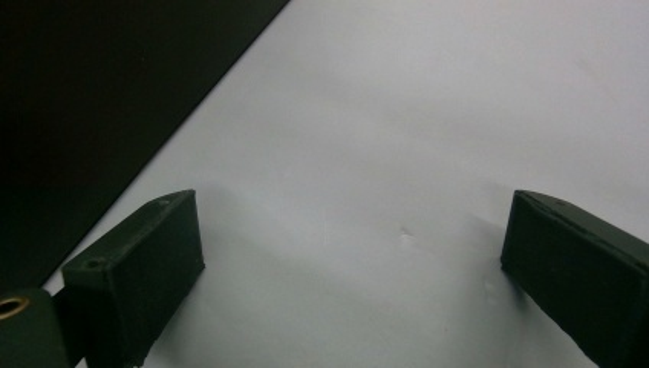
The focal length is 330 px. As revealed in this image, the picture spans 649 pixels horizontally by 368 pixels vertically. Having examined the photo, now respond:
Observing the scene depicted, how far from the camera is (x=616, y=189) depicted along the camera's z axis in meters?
0.116

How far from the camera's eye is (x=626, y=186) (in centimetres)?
11.6

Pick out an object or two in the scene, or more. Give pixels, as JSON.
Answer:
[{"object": "tray", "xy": [100, 98]}]
